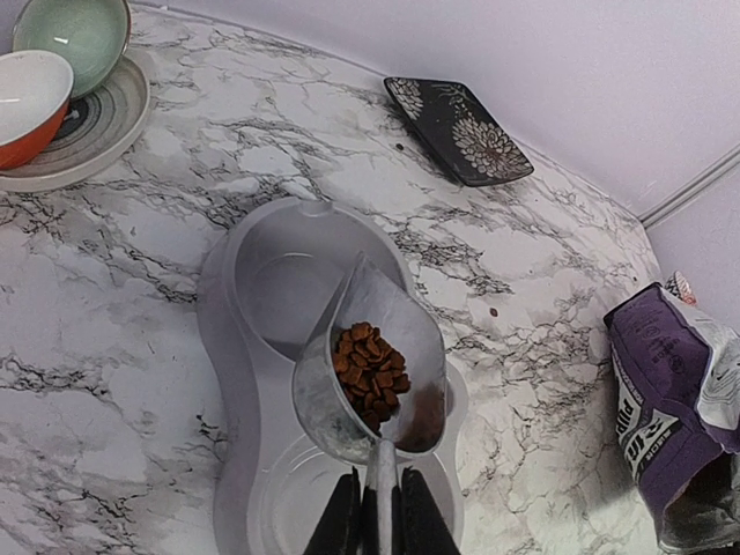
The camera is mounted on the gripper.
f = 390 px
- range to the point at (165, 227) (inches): 10.6
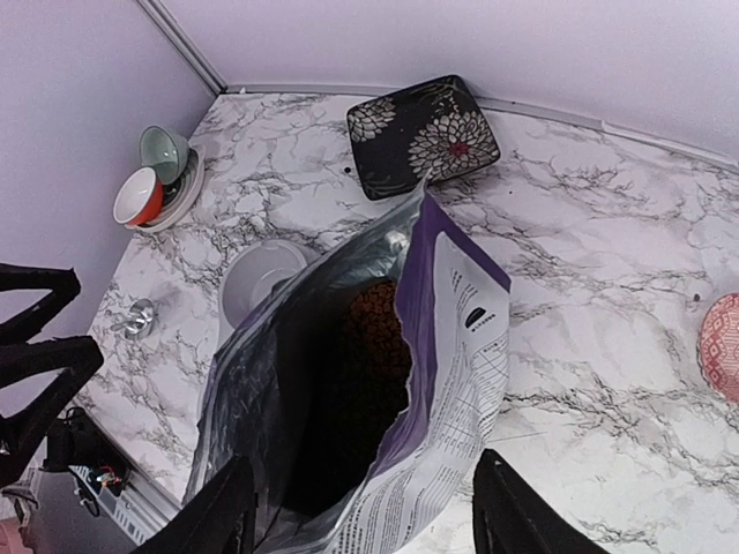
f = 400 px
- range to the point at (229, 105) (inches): 30.0
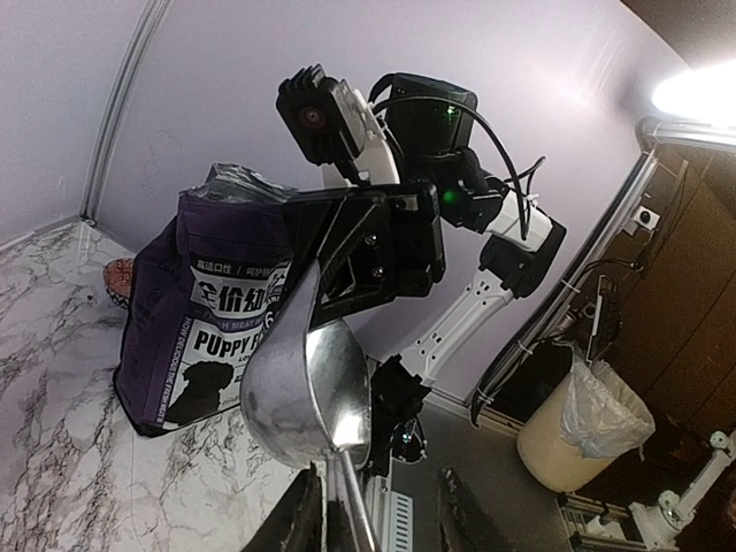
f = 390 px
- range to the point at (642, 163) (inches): 24.6
